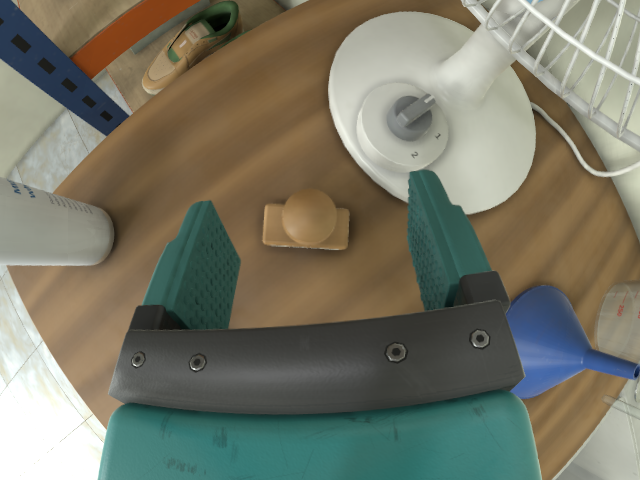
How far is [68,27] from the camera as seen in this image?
18.8 centimetres

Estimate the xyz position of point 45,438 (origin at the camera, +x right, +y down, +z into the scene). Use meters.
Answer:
(-1.382, 0.999, 0.969)

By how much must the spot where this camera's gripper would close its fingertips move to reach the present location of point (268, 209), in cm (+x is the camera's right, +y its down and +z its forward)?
(-3.5, -1.4, 9.7)

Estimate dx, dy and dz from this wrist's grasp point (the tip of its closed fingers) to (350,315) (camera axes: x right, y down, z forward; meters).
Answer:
(0.026, 0.067, 0.114)

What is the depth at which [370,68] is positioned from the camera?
0.774 feet

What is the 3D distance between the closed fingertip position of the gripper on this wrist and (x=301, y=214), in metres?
0.04

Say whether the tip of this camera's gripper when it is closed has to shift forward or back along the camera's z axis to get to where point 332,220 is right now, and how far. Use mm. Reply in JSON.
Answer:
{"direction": "forward", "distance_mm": 44}

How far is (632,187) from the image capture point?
10.12 inches

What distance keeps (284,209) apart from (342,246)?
0.228 ft

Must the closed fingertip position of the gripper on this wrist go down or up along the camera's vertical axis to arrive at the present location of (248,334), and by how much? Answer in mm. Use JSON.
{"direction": "down", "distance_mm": 29}

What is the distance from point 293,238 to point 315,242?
13 millimetres

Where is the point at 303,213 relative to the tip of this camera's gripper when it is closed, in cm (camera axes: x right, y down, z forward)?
(-0.7, -0.6, 3.8)

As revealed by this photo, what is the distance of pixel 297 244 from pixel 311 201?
0.06 m

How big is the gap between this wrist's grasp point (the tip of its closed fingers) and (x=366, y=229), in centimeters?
12.5

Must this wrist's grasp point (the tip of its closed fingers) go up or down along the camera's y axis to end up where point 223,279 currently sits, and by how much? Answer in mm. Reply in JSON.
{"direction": "down", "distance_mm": 24}

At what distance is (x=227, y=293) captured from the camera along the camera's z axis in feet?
0.42

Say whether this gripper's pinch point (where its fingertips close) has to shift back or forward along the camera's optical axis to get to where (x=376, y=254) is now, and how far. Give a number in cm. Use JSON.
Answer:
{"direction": "forward", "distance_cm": 11.8}

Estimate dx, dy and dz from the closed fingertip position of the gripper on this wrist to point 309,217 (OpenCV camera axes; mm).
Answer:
(-3, -4, 38)

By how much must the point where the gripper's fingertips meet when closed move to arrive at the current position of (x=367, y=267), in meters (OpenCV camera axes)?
(0.039, 0.029, 0.117)

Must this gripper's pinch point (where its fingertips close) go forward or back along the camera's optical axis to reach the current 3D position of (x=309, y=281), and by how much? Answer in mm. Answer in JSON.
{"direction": "forward", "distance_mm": 113}
